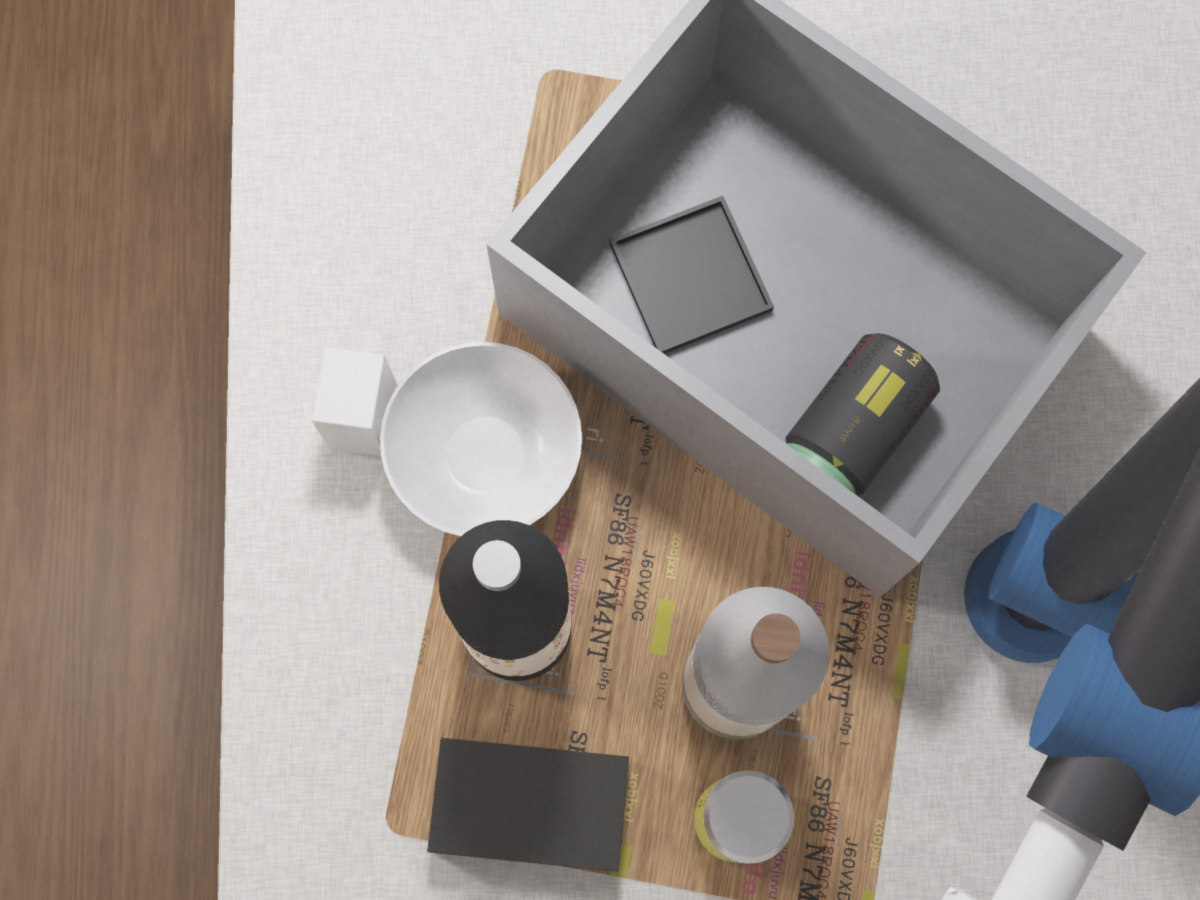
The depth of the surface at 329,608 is 1.37 m.
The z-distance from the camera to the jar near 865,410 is 1.33 m.
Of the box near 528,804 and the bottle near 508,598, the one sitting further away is the box.
